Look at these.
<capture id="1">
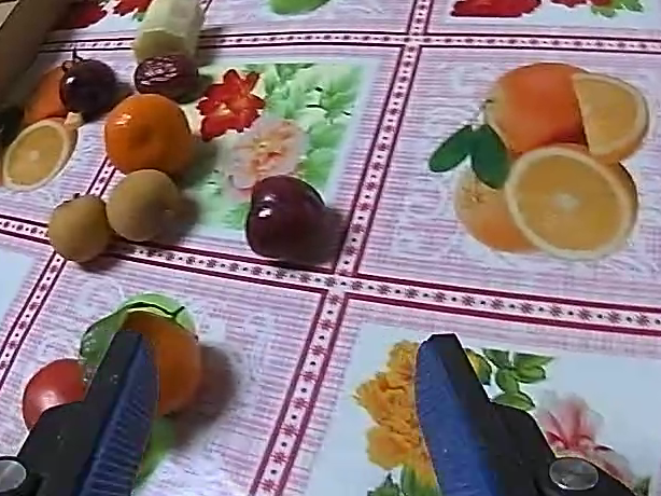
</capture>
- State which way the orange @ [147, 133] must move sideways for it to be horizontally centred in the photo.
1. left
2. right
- 2
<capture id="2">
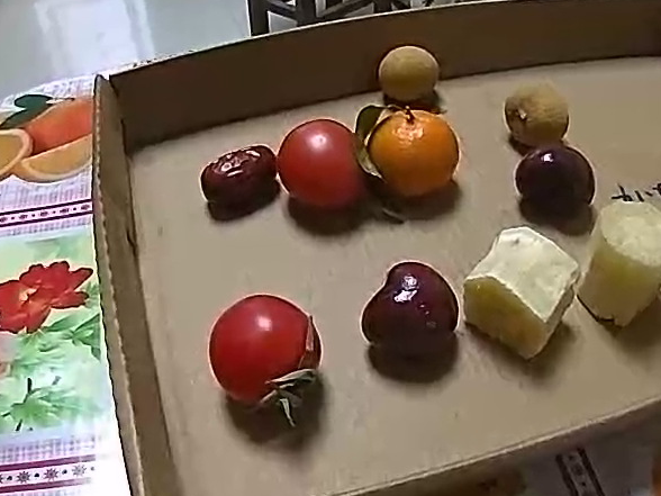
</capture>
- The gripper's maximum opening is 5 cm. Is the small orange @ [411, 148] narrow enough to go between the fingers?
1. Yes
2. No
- 1
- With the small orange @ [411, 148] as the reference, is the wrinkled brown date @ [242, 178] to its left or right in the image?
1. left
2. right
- 1
